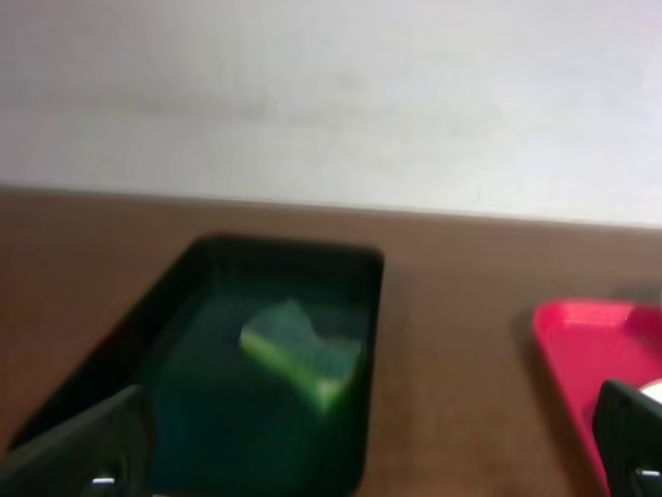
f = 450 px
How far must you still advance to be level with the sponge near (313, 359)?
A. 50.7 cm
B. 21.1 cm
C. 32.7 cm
B. 21.1 cm
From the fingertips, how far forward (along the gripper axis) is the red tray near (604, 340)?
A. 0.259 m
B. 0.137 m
A. 0.259 m
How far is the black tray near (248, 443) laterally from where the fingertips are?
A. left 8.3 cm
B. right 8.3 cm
A. left 8.3 cm
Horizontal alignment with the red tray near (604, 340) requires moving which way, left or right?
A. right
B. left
A. right
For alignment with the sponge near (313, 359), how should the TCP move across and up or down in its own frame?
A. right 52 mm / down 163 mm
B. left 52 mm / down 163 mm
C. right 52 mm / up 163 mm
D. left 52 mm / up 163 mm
B. left 52 mm / down 163 mm
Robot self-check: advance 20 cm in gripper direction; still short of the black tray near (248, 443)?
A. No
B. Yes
A. No
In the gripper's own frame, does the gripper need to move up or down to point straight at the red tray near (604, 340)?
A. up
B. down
B. down
